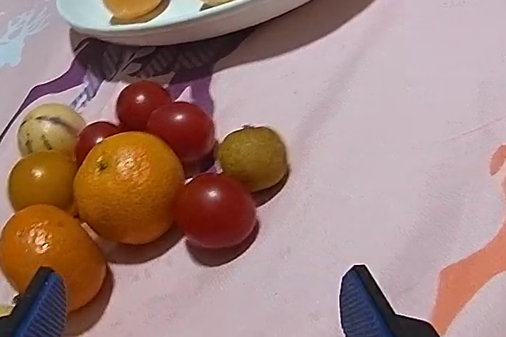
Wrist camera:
Would a person facing the camera need to reach to their left to get the big orange seen at [129, 179]?
Answer:
no
If I'm looking into the lens and want the big orange seen at [129, 179] moved next to the red fruit seen at [212, 208], do I move it to my right or left?
Answer:
left
